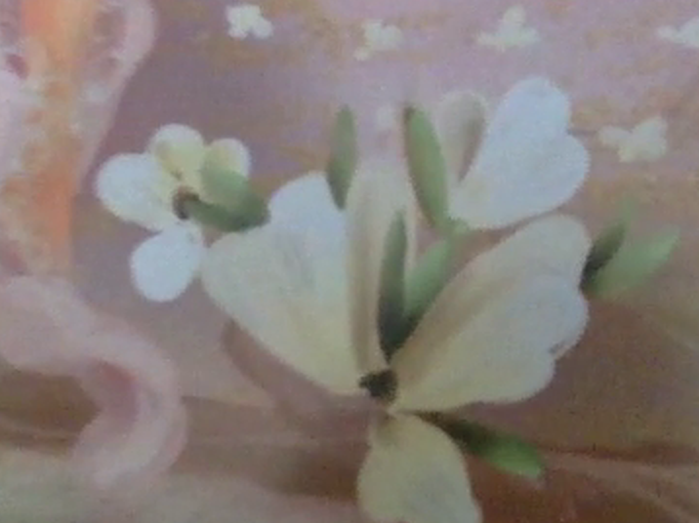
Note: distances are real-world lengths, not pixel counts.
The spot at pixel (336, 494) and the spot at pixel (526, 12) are 1.5 inches apart.
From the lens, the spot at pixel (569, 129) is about 2.1 inches away.
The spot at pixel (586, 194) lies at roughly 2.1 inches from the camera.
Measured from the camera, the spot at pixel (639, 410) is 2.0 inches away.
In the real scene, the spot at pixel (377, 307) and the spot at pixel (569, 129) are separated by 0.7 inches, point to point.
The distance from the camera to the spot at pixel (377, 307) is 2.2 inches.
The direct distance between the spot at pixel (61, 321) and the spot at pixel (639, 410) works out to 1.6 inches.
